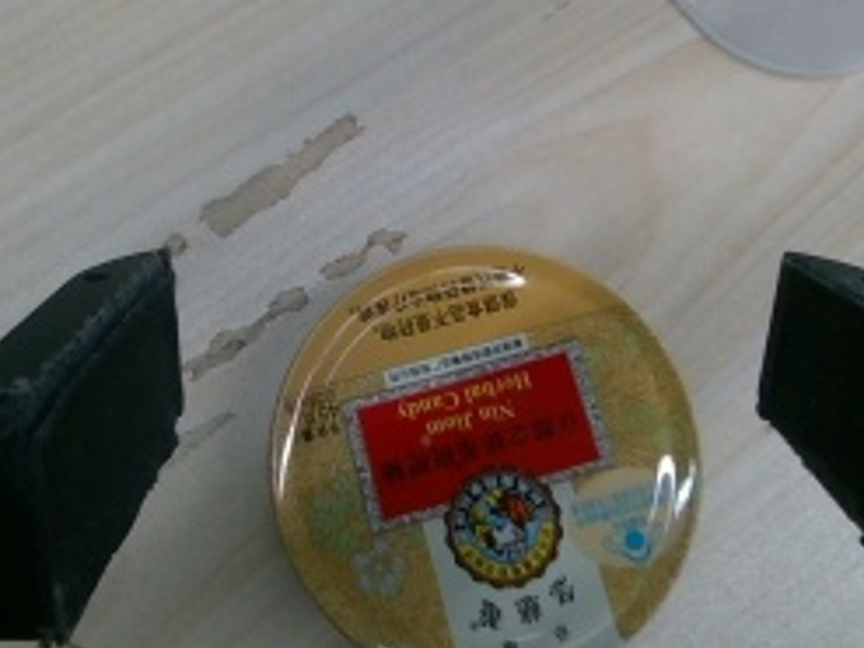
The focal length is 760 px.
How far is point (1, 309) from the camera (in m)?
0.153
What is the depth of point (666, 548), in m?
0.118
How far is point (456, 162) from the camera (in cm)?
16.1
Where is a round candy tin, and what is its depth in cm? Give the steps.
Position in the image: (484, 464)
Edges: (274, 455), (694, 455)
Span in pixels = 694 - 274 = 420 px
Real span ≈ 6.8 cm
Distance = focal length · real span / span in pixels = 760 · 6.8 / 420 = 12.3 cm
